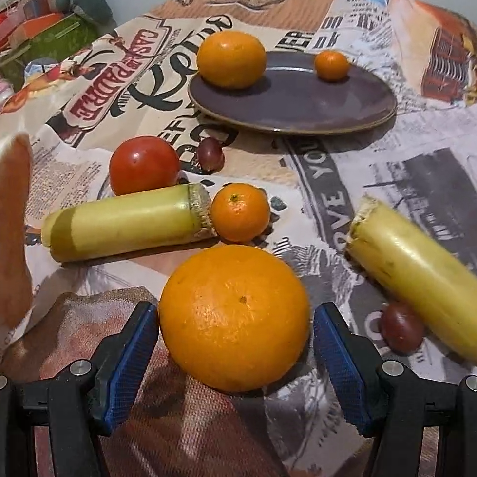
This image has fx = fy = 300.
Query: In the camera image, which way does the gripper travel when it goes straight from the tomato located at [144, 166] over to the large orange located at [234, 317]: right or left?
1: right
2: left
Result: 1
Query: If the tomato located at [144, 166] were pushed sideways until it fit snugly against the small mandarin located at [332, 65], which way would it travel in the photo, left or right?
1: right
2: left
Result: 1
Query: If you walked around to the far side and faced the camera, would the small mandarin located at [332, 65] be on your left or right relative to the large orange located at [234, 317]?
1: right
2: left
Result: 2
